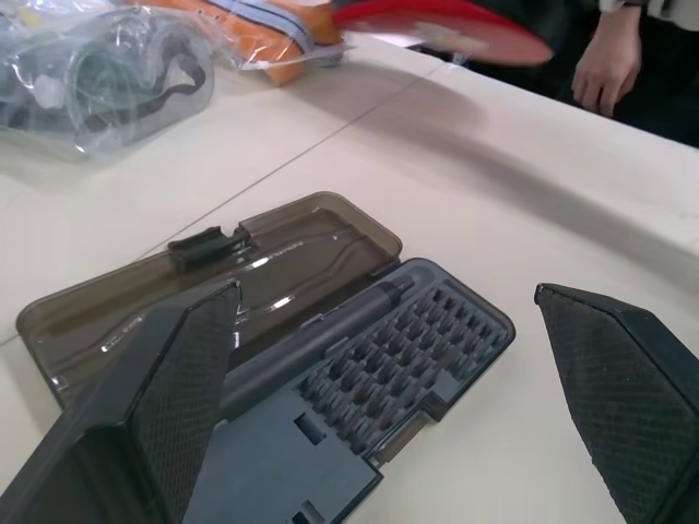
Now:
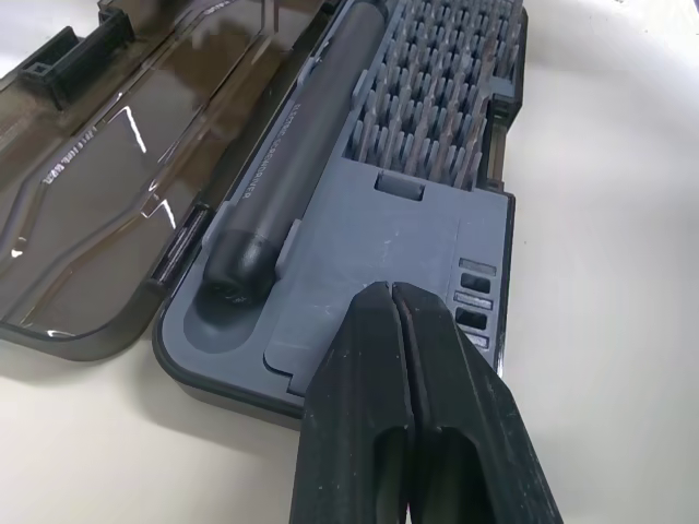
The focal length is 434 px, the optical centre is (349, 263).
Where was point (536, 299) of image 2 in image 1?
out of view
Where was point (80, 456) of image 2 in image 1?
out of view
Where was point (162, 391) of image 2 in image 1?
out of view
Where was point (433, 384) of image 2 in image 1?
on the gripper
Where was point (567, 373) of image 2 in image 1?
out of view
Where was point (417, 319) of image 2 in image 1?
on the gripper
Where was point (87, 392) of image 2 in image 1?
out of view
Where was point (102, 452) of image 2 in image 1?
out of view
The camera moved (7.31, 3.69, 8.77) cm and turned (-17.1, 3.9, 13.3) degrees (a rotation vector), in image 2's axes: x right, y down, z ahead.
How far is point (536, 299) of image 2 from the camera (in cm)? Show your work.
Match in image 1: out of view, so can't triangulate
Estimated depth ≈ 11.7 cm
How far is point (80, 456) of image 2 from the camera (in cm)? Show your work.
Match in image 1: out of view, so can't triangulate
Estimated depth ≈ 8.8 cm
